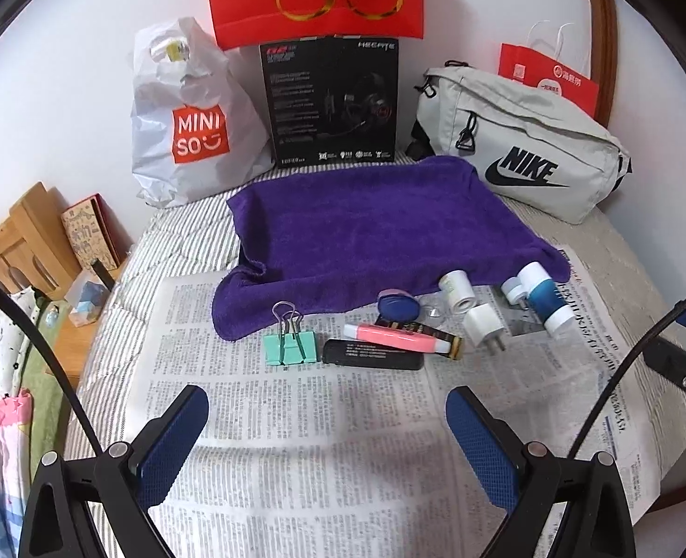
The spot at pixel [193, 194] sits 0.407 metres from the camera.
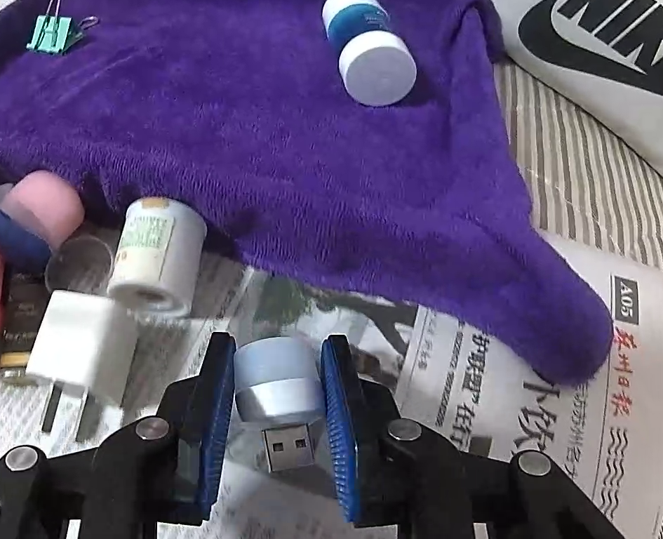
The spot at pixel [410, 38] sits 0.235 metres from the camera.
